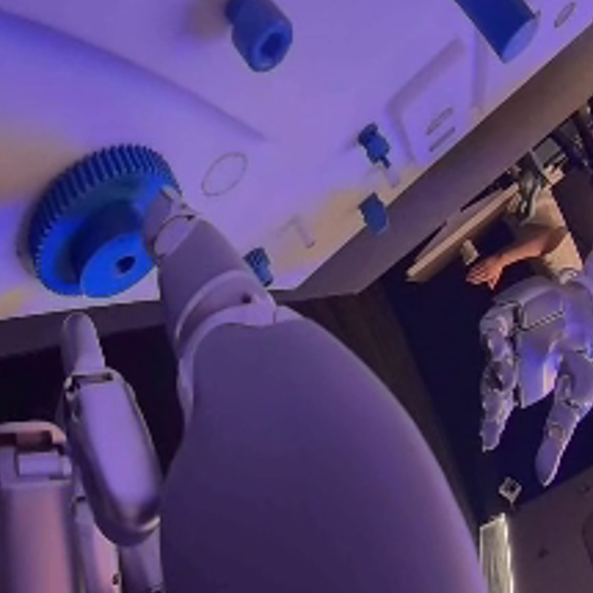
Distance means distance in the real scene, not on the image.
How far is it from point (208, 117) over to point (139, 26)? 5.6 cm
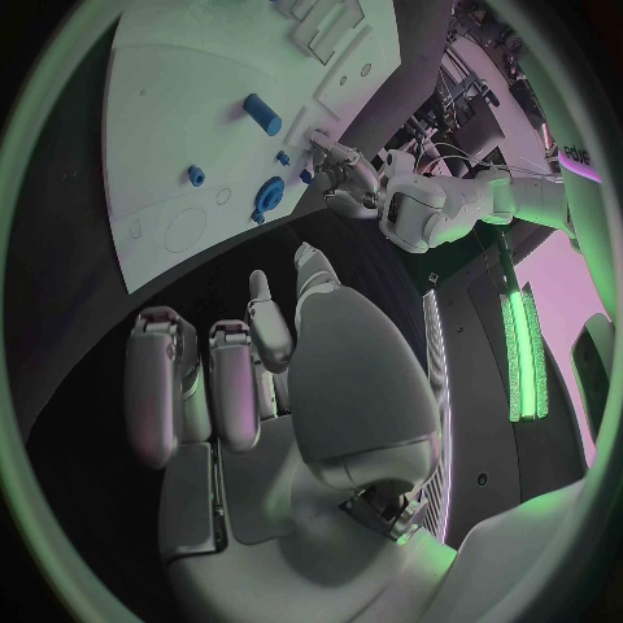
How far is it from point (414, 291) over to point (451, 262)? 75.3 cm
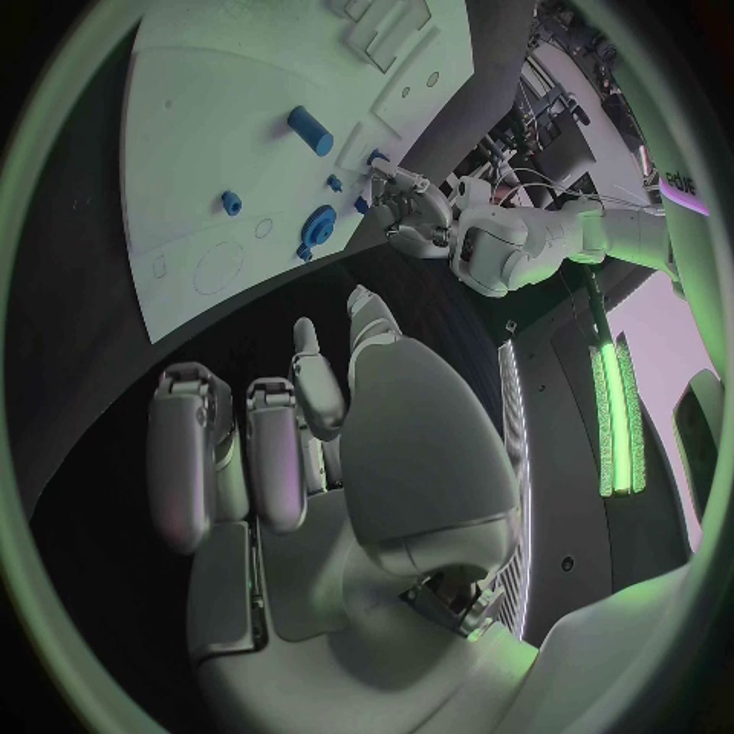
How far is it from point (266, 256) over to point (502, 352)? 277.2 cm
